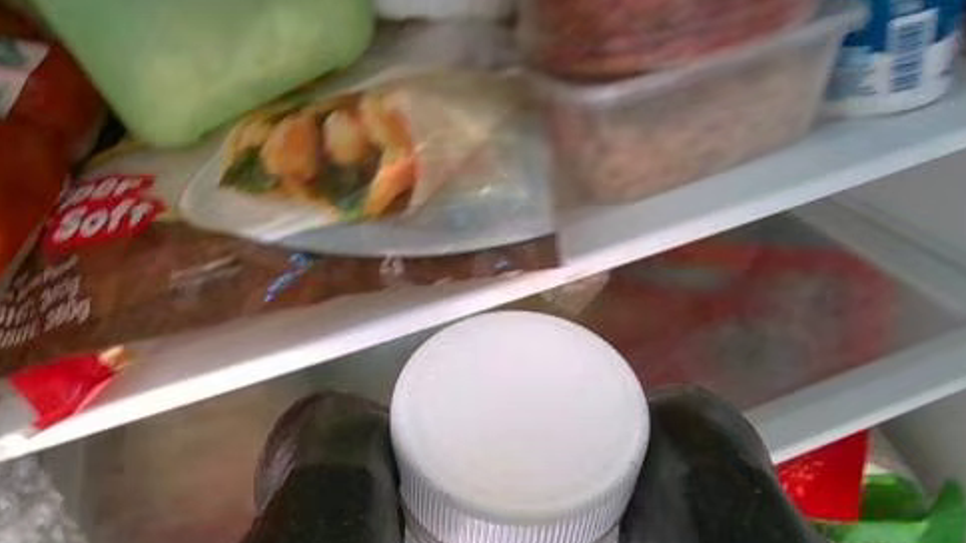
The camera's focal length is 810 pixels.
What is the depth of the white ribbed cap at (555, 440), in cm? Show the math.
Real size ≈ 2.7 cm
Edge pixels: (394, 440), (645, 440)
Size in the image = 645 - 394 = 251 px
Depth = focal length · real size / size in the image = 810 · 2.7 / 251 = 8.7 cm
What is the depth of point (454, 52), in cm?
29.2
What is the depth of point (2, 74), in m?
0.259
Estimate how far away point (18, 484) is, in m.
0.249
